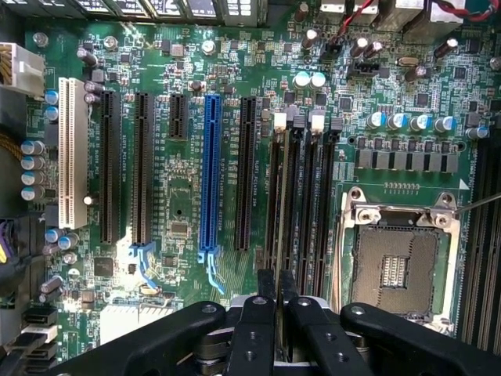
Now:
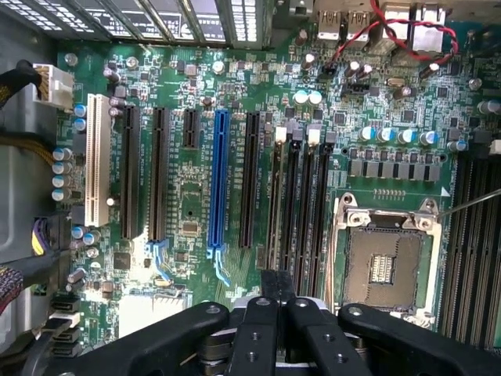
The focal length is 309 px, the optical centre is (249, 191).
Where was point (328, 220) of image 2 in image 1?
[334, 218]
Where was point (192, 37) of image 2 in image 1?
[178, 13]
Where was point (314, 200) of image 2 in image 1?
[318, 196]
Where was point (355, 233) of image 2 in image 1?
[364, 231]
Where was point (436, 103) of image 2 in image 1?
[453, 84]
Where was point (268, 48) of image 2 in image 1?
[264, 26]
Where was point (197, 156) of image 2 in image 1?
[186, 148]
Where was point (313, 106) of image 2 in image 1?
[316, 89]
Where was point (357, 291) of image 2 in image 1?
[367, 296]
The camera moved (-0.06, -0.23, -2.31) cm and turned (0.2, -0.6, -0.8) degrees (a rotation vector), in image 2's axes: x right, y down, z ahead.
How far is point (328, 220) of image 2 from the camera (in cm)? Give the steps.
Same point in image 1: (334, 218)
Lens distortion: small
Without the rotation = (334, 218) rotated by (-0.2, 0.6, 0.8) degrees = (337, 220)
Shift in x = 337 - 328 = 9 px, too small to triangulate
Depth ~ 21.1 cm
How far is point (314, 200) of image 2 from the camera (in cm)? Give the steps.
Same point in image 1: (318, 196)
Lens distortion: small
Without the rotation = (318, 196) rotated by (-0.2, 0.6, 0.8) degrees = (321, 198)
Shift in x = 321 - 314 = 7 px, too small to triangulate
Depth ~ 20.9 cm
